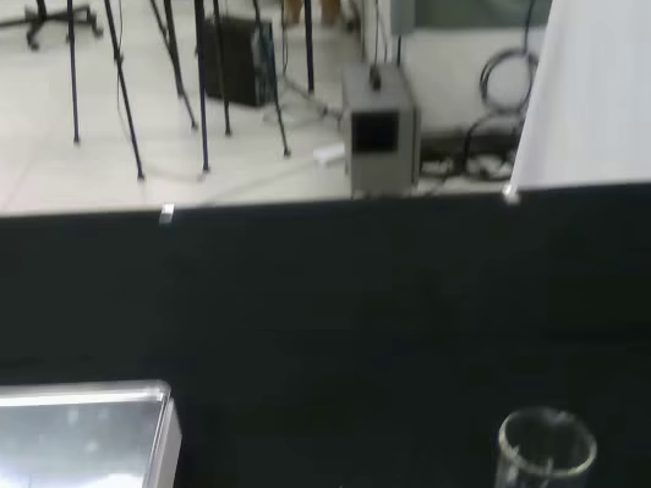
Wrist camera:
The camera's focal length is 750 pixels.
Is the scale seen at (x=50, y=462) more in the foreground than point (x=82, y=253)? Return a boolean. True
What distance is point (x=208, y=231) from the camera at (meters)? Estimated at 1.020m.
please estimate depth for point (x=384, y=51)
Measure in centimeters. It's roughly 265.7cm from the lens.
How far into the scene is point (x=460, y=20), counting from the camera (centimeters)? It's 245.7cm away.
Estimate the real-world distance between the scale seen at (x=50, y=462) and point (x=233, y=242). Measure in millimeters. Close to 456mm.
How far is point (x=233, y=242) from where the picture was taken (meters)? Somewhere near 0.994m.
